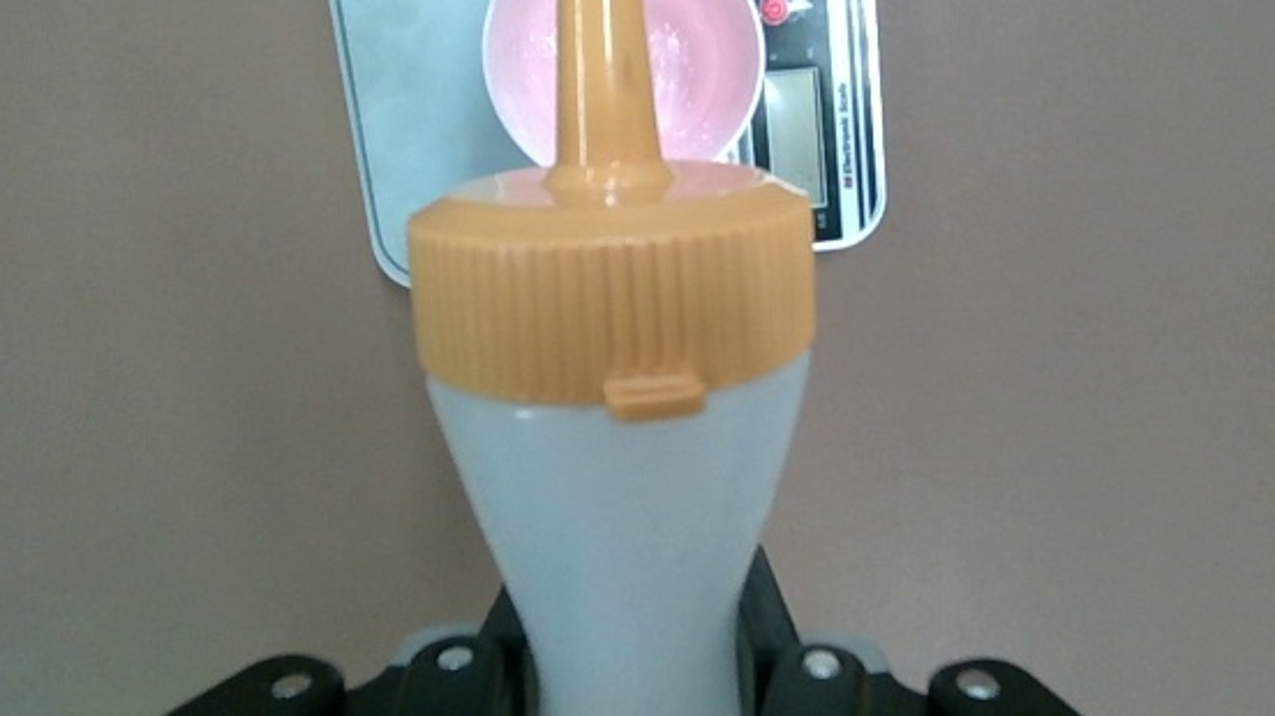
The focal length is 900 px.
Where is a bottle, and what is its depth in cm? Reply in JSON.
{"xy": [617, 296], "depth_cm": 10.3}
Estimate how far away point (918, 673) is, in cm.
42.4
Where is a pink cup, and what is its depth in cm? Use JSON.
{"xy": [703, 31], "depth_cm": 24.9}
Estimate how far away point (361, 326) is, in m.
0.379
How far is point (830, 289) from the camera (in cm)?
38.5
